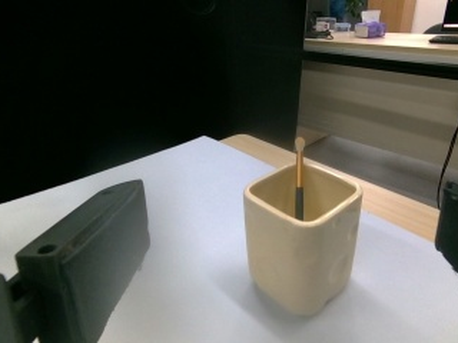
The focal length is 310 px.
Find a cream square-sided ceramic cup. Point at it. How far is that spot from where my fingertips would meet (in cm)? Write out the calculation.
Where the fingertips would meet: at (288, 188), depth ≈ 11.2 cm
Cream square-sided ceramic cup: at (301, 250), depth ≈ 23.6 cm
Ahead = object depth - fingertip depth = 23.6 - 11.2 = 12.4 cm
Right of the fingertips ≈ 1.9 cm
Down from the fingertips ≈ 5.5 cm
Straight-line distance = sqrt(ahead^2 + right^2 + down^2) = sqrt(12.4^2 + 1.9^2 + 5.5^2) = 13.7 cm
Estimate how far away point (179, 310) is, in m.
0.291
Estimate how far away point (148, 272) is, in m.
0.333
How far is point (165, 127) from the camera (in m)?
1.133
